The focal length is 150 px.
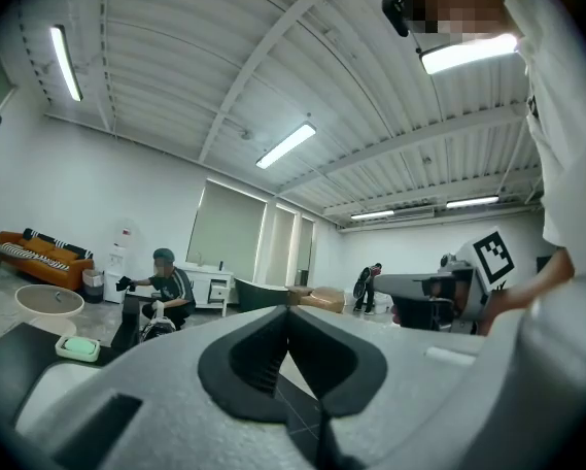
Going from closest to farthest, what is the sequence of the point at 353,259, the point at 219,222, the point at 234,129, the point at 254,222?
1. the point at 234,129
2. the point at 219,222
3. the point at 254,222
4. the point at 353,259

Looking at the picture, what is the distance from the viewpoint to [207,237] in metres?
2.910

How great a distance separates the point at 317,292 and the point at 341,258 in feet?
8.295

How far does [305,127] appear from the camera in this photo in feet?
5.005

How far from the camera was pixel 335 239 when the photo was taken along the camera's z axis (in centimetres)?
547.9

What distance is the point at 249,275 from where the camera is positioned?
3.534 m

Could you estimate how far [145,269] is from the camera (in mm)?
2058

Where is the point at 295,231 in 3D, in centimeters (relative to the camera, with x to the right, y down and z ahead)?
(6.0, -10.5, 446.0)

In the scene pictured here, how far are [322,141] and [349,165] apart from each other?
0.580m

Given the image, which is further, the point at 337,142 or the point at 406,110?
the point at 337,142

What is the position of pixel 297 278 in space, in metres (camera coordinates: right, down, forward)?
(0.127, 1.314, 4.579)

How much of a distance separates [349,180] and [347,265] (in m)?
3.225

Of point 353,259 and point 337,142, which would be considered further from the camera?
point 353,259

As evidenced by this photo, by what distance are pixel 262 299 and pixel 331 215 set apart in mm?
3450

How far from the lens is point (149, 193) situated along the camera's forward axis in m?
2.126

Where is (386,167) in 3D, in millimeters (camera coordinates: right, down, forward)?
(1702, -1205, 2448)

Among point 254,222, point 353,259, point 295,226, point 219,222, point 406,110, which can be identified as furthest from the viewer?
point 353,259

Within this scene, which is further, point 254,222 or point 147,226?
point 254,222

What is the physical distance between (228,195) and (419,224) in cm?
494.9

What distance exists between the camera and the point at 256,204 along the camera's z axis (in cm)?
374.1

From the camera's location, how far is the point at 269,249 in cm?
374.9

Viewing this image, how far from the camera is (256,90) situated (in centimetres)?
135.6

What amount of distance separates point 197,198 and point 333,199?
10.809 ft
